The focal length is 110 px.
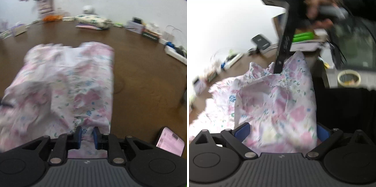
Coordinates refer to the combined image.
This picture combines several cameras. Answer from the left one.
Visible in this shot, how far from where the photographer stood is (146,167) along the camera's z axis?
4.4 cm

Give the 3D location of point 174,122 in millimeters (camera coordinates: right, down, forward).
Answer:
(184, 59, 182)

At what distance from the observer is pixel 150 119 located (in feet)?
0.62

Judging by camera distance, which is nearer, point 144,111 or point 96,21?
point 144,111

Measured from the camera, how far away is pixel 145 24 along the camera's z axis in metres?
0.49

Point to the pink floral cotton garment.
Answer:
[61, 86]

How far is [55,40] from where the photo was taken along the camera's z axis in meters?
0.41

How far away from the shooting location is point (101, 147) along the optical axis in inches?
3.48

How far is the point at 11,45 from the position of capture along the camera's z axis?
430mm

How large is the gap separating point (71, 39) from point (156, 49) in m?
0.40

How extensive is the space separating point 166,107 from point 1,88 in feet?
1.42

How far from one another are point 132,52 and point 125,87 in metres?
0.20

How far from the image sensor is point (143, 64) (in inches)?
12.23

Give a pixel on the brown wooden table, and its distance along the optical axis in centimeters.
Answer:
(145, 86), 24.6 centimeters

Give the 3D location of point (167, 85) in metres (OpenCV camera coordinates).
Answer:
(0.217, -0.029, 0.258)

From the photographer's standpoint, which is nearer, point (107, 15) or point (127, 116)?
point (127, 116)

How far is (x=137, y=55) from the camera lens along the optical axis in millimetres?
346

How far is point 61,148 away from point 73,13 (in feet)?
3.02

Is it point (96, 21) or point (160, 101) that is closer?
point (160, 101)
